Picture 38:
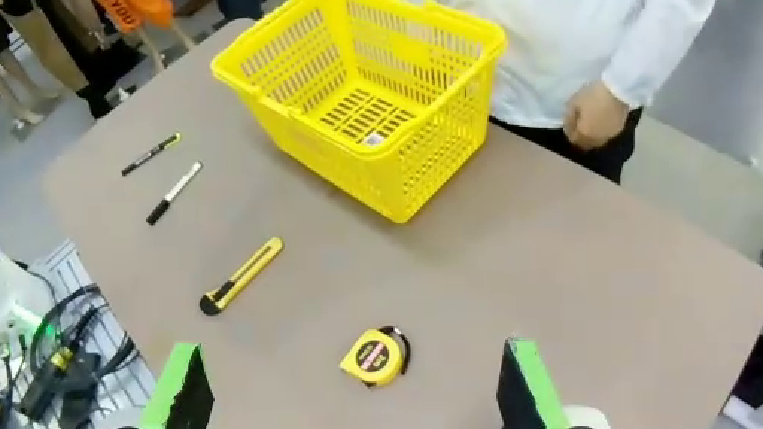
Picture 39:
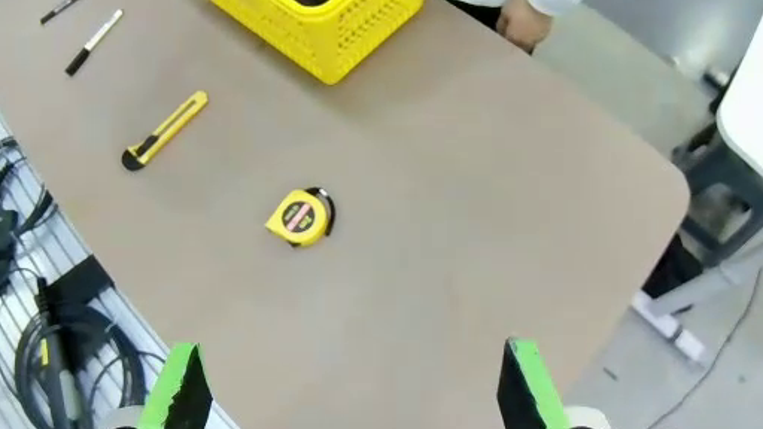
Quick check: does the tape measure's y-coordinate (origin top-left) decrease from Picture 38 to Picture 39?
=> Yes
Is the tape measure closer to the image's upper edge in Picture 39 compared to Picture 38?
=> Yes
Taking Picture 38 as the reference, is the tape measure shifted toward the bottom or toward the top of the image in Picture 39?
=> Toward the top
